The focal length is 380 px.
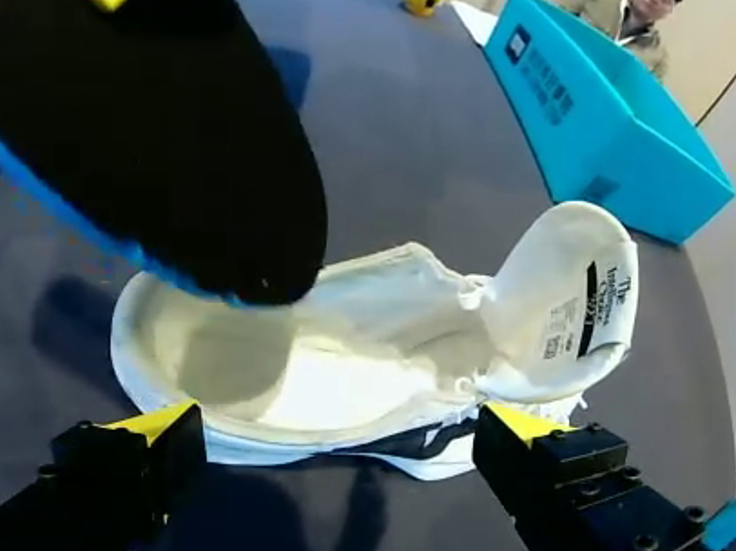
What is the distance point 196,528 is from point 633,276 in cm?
23.8

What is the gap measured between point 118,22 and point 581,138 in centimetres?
41.8

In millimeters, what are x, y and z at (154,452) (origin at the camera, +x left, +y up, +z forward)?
(48, -41, 71)

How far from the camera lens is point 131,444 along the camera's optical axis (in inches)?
2.58

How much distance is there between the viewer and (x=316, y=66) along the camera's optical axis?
401 mm

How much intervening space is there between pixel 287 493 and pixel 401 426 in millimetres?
107

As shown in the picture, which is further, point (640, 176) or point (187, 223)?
point (640, 176)

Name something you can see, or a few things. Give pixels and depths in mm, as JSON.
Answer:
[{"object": "shoe", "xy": [352, 352], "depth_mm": 218}]

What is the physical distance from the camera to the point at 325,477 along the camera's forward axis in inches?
7.98

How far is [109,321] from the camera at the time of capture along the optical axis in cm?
20.6

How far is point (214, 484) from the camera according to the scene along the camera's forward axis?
0.18 m

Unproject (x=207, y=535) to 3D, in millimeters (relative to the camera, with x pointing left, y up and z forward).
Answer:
(88, -149, 165)

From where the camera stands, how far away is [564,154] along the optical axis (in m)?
0.37

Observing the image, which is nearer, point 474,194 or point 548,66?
point 474,194

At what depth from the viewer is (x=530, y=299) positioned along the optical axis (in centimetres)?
14.8

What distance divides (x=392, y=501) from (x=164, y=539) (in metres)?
0.14

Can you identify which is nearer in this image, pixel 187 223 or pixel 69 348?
pixel 187 223

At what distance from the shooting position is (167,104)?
61 millimetres
